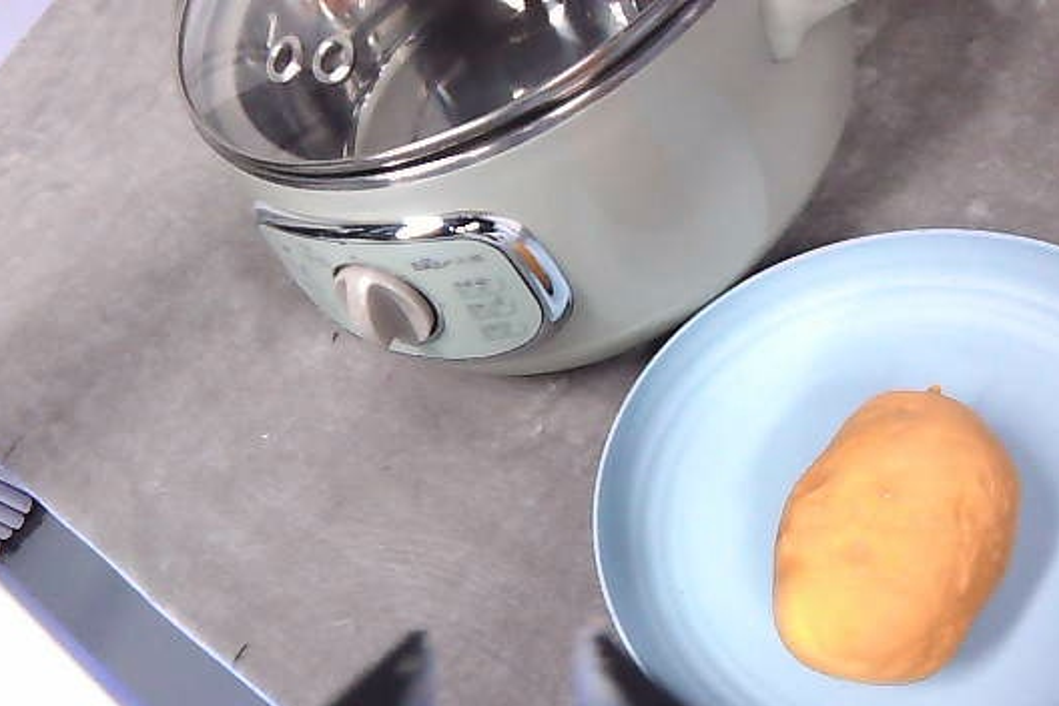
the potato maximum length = 3.5 inches
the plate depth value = 13.2 inches
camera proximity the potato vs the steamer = the potato
